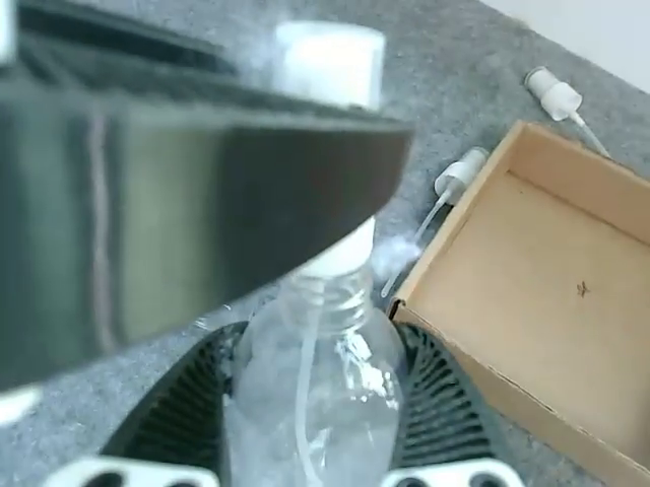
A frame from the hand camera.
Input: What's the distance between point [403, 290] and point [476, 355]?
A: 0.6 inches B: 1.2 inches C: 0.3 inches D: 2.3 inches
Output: D
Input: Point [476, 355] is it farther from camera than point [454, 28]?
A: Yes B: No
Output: B
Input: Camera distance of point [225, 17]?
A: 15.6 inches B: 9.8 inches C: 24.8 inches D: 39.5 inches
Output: A
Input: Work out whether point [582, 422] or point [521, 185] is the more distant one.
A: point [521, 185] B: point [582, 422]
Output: A
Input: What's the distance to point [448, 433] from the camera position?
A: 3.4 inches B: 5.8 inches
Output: A
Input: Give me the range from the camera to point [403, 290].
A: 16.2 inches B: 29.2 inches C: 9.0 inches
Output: C
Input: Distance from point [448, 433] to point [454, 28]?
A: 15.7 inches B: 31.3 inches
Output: A
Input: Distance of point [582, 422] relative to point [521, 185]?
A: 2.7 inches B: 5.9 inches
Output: B
